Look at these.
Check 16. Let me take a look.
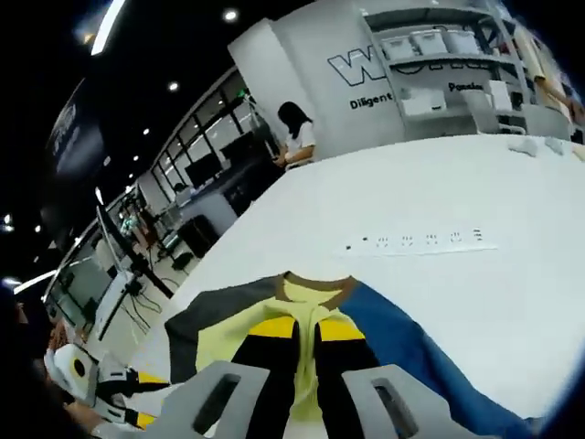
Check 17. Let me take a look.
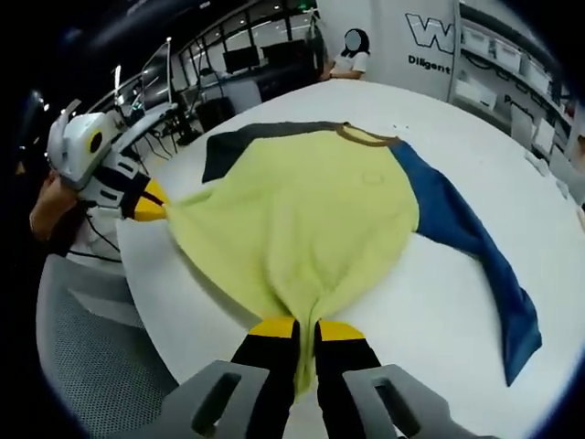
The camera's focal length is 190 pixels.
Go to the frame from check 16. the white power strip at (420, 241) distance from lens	27 cm
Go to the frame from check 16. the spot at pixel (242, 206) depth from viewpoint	207 cm
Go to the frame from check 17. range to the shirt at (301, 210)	23 cm
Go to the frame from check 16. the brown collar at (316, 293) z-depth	28 cm
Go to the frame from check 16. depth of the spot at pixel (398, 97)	125 cm
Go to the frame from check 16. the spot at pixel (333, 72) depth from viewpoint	174 cm
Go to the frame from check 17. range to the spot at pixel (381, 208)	23 cm
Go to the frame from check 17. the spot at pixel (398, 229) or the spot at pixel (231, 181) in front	the spot at pixel (398, 229)
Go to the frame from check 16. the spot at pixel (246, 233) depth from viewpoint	57 cm
